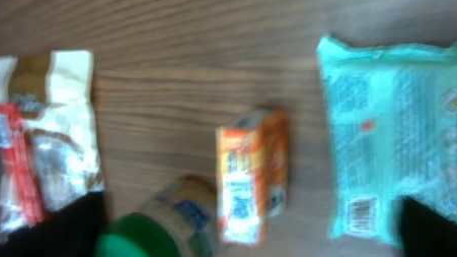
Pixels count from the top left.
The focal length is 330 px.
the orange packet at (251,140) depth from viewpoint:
18.2 cm
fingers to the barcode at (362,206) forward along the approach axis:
7.4 cm
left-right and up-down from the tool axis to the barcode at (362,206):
6.3 cm to the right, then 7.0 cm down
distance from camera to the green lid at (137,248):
19.3 cm
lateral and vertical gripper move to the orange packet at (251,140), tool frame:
0.1 cm to the left, then 3.0 cm down
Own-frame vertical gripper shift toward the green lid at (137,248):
down
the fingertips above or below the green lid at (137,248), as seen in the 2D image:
above
